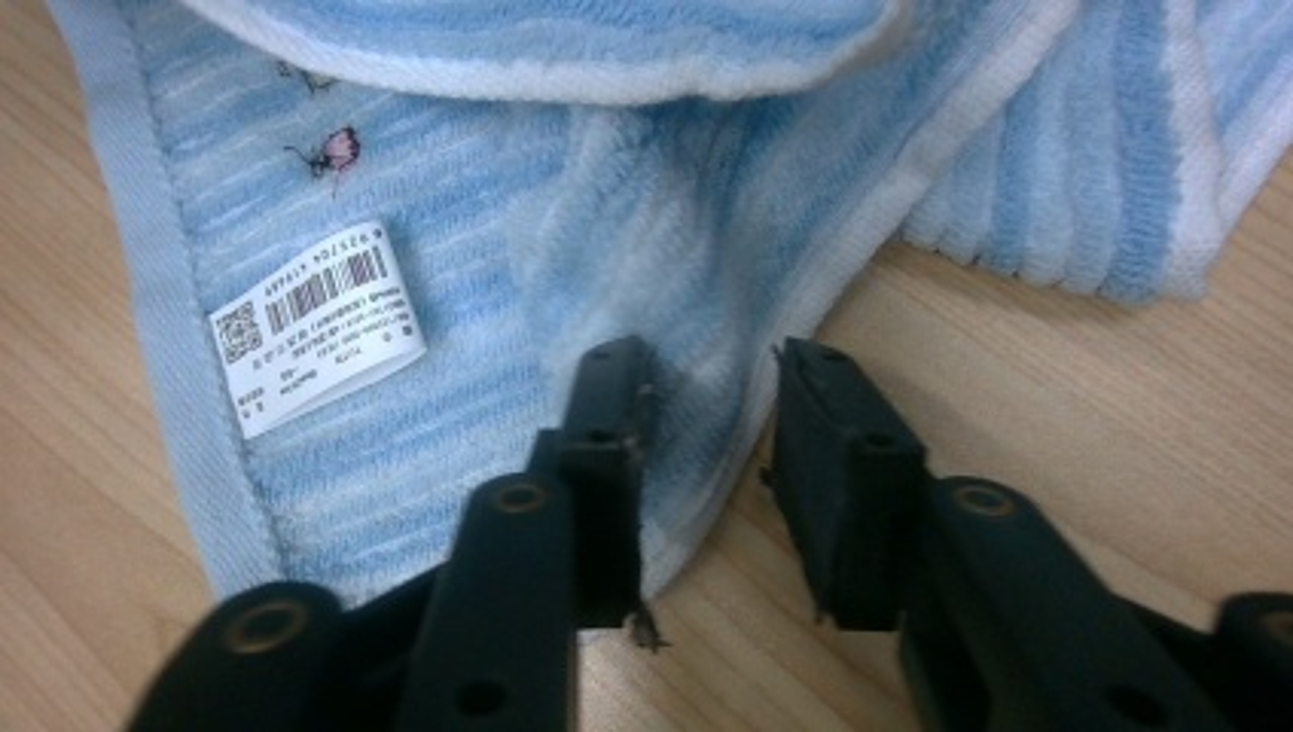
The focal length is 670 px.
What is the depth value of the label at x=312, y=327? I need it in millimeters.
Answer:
126 millimeters.
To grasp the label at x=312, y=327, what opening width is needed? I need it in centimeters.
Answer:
3.9 centimeters.
